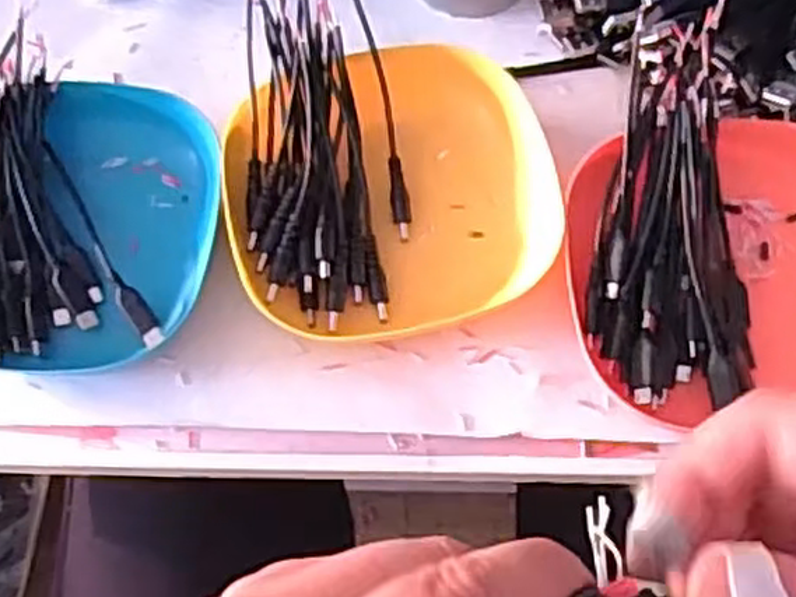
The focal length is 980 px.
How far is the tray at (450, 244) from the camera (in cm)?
43.6
